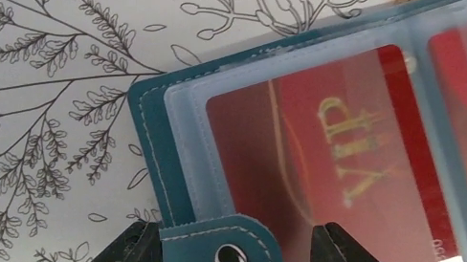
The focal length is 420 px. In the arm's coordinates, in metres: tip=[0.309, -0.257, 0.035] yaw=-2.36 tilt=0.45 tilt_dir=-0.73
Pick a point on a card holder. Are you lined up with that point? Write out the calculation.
Card holder: at (396, 108)
Where the gripper would land: (238, 243)
Offset right in the picture ≈ 0.042 m
Offset up in the picture ≈ 0.032 m
Picture right, in the arm's axes = (cos(yaw), sin(yaw)) = (cos(-2.36), sin(-2.36)) = (-0.710, -0.704)
Picture up, in the arm's axes = (-sin(yaw), cos(yaw)) = (0.704, -0.710)
Move = offset right · picture right + offset up · picture up = 0.042 · (-0.710, -0.704) + 0.032 · (0.704, -0.710) = (-0.007, -0.052) m
Target = tip + move = (0.309, -0.257) + (-0.007, -0.052) = (0.302, -0.309) m
Length of the move = √((-0.007)² + (-0.052)²) = 0.052 m
Lined up (within 0.02 m)? 0.052 ≥ 0.02, so no
